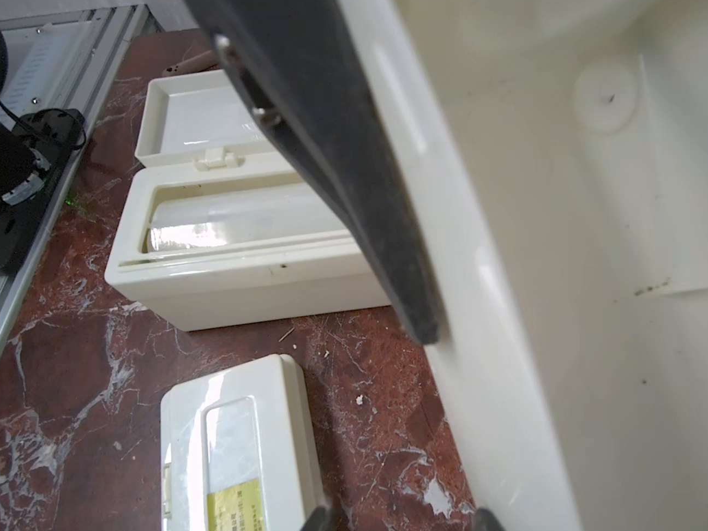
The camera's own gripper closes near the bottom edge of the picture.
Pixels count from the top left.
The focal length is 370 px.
the plastic wrap roll @ (239, 218) z-depth: 241 millimetres
the plastic wrap roll @ (239, 218) lateral side vs the fingertips: Left
hand-cam up/down offset from the gripper axis to the plastic wrap roll @ (239, 218): Up 32 millimetres
